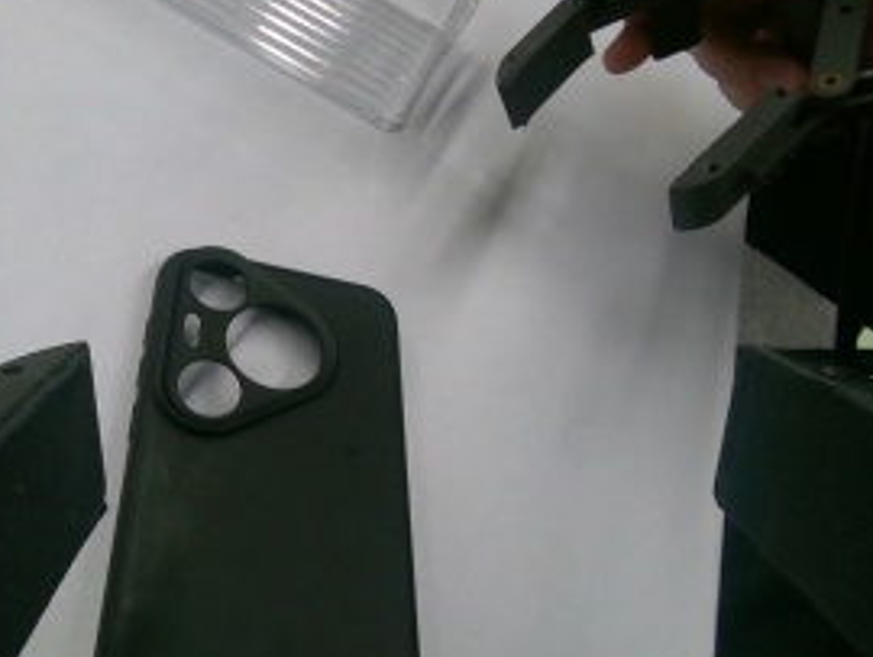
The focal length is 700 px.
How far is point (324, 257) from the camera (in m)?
0.25
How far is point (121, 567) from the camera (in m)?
0.16
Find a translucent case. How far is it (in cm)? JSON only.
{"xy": [337, 33], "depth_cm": 31.7}
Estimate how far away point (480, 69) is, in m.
0.34
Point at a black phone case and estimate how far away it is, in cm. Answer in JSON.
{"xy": [257, 629], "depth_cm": 16.3}
